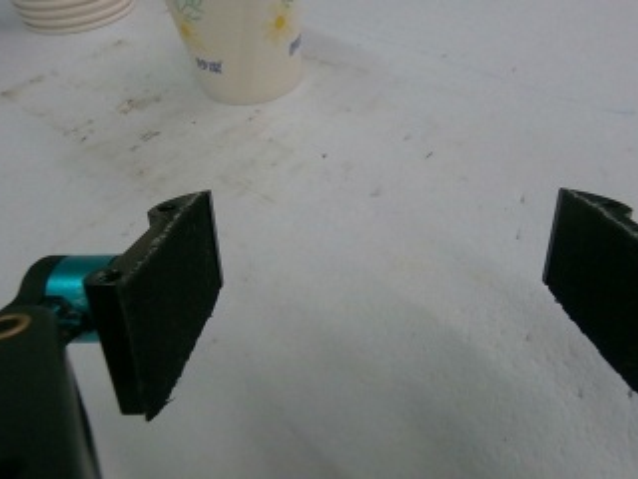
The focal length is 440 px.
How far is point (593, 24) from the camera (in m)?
0.259
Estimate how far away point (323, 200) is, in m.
0.168
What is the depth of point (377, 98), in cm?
21.3
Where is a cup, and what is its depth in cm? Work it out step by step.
Location: (242, 44)
Edge pixels: (188, 52), (300, 52)
Apparent span = 300 − 188 = 112 px
Real span ≈ 5.1 cm
Depth = focal length × real span ÷ apparent span = 440 × 5.1 ÷ 112 = 20.0 cm
